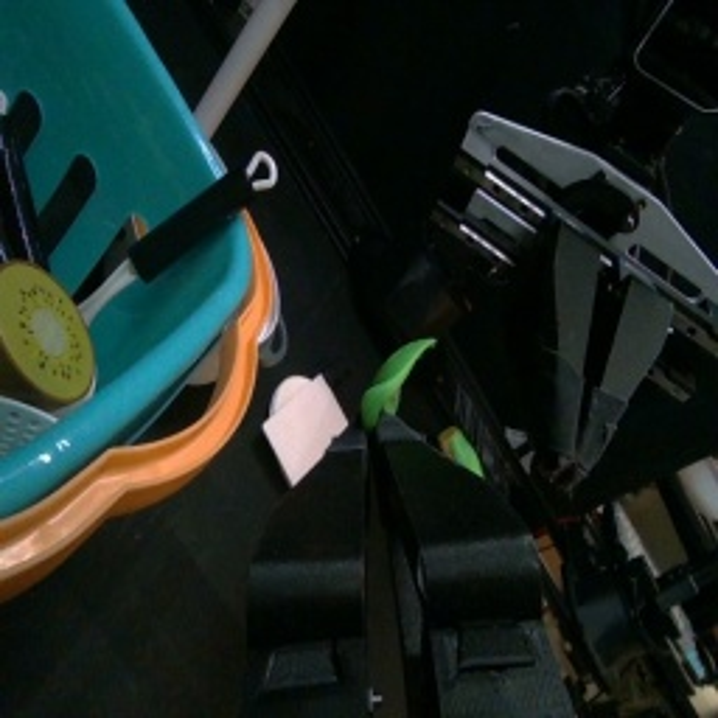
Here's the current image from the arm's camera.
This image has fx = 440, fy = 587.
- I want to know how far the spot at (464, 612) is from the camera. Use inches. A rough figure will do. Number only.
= 3
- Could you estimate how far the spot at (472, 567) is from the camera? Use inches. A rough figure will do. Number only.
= 3
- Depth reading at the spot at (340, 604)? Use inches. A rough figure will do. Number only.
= 3
